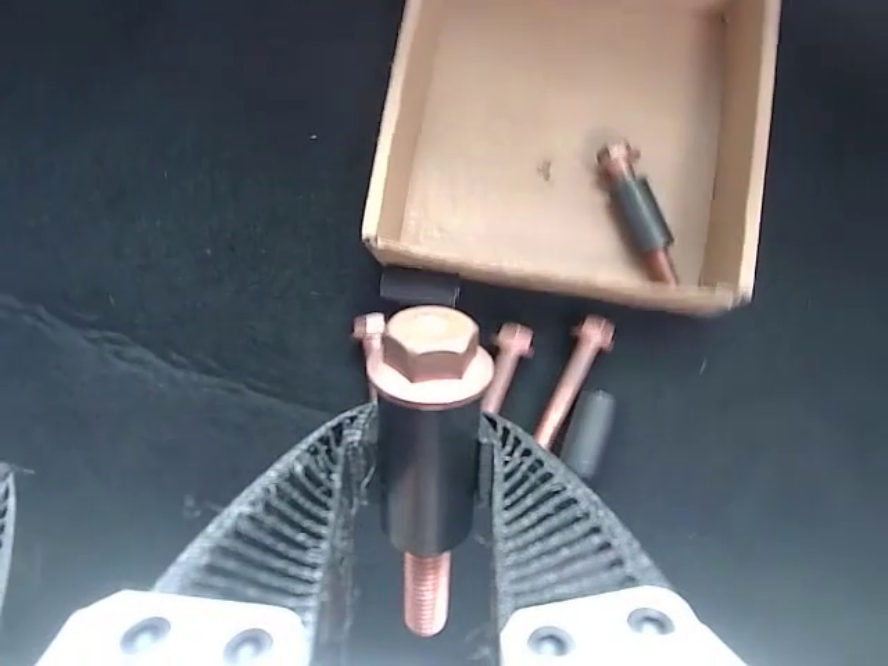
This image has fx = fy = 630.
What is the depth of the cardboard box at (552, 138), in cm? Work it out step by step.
Physical span ≈ 16.1 cm
Endpoints: (382, 121), (766, 160)
Span in the image = √((766 - 382)² + (160 - 121)²) = 386 px
Distance from the camera = focal length · physical span / span in the image = 630 · 16.1 / 386 = 26.3 cm
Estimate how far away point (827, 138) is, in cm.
30.1
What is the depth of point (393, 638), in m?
0.276
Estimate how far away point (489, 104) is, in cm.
31.4
